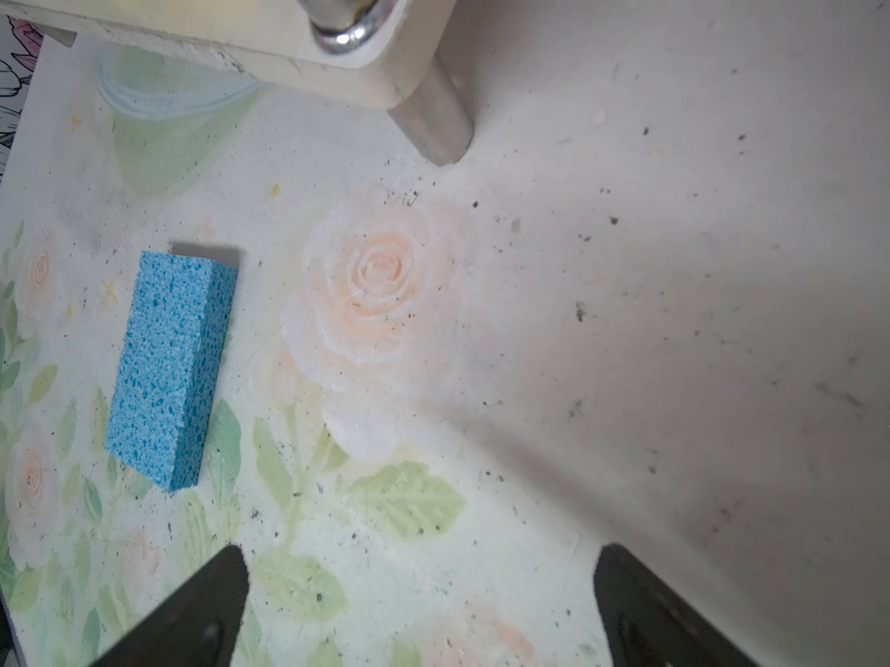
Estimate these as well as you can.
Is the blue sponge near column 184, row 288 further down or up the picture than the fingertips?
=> Up.
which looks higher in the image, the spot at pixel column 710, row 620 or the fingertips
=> The fingertips.
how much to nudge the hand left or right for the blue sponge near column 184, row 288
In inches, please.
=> 5.2 in left.
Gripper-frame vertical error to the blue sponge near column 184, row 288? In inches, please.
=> 0.9 in up.
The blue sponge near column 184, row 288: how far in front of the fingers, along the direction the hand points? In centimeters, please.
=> 14.3 cm.
